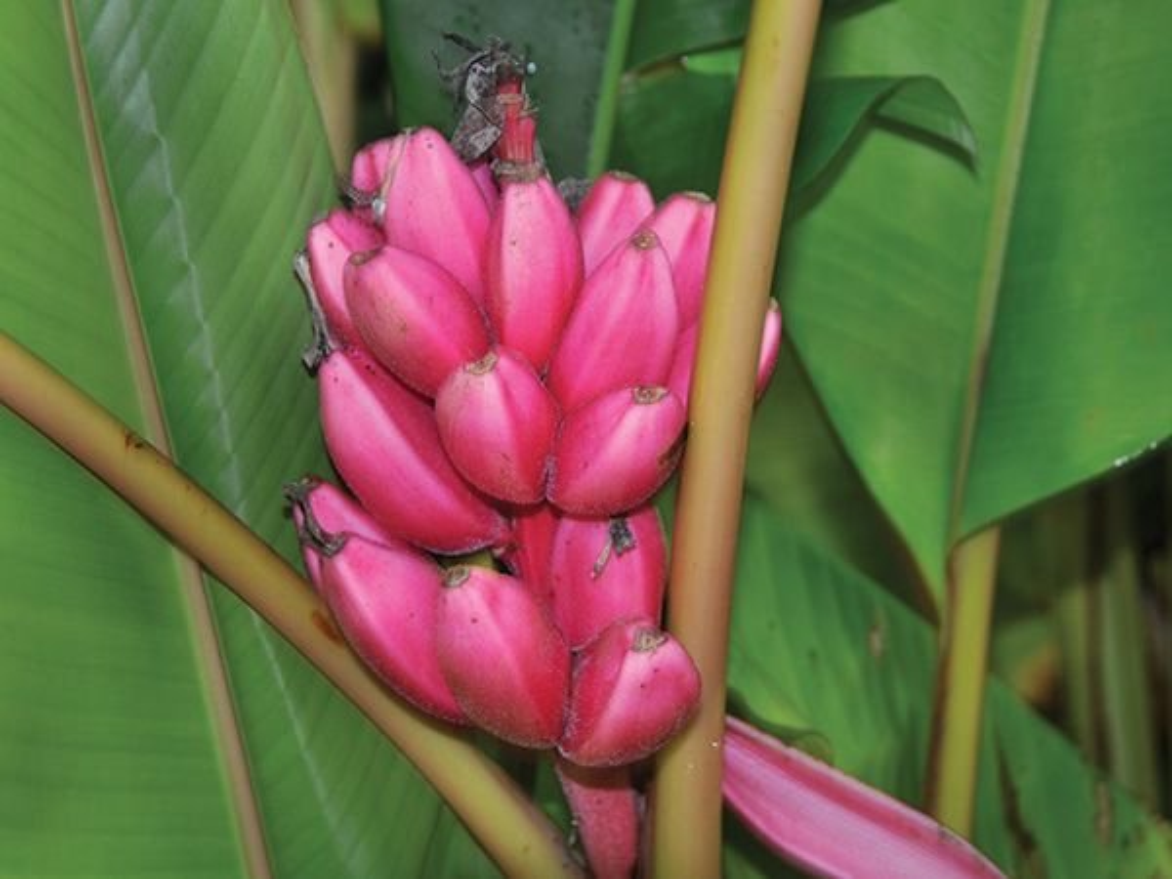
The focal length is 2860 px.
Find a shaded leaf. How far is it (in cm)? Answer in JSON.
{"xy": [821, 129], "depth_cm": 93.6}
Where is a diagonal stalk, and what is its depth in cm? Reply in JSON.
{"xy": [963, 680], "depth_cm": 103.3}
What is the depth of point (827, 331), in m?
1.040
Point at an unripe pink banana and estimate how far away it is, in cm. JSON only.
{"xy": [399, 458], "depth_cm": 83.7}
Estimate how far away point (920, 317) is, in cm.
104.8
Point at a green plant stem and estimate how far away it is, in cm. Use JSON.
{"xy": [1124, 655], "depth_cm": 131.3}
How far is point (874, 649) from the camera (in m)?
1.104
